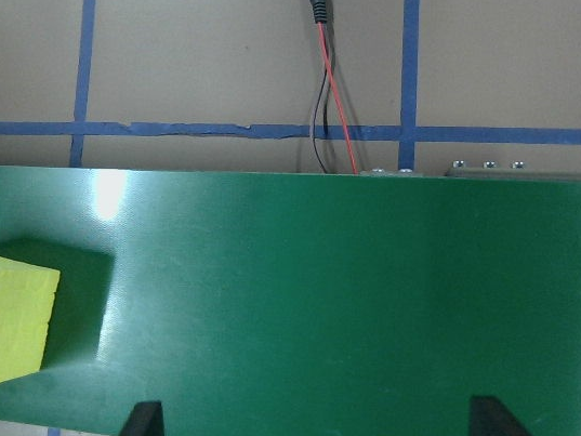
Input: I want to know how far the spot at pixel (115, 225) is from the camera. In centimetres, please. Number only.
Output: 28.1
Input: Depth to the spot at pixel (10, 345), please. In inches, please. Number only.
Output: 10.1
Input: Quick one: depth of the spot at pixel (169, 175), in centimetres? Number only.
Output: 27.7
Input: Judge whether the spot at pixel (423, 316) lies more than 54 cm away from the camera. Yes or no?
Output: No.
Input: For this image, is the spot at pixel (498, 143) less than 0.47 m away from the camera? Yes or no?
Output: Yes.
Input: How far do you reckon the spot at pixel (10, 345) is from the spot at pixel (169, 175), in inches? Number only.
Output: 4.8
